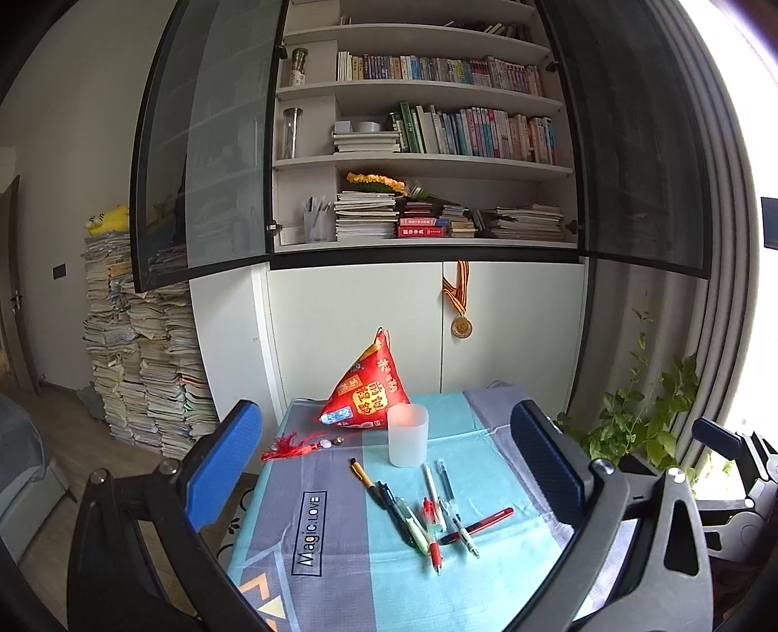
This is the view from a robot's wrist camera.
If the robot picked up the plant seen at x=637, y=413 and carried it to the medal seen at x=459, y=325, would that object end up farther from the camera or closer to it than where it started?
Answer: Farther
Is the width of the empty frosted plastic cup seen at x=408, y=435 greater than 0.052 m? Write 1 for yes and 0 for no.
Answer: 1
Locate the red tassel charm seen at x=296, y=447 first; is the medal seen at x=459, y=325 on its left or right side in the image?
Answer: Right
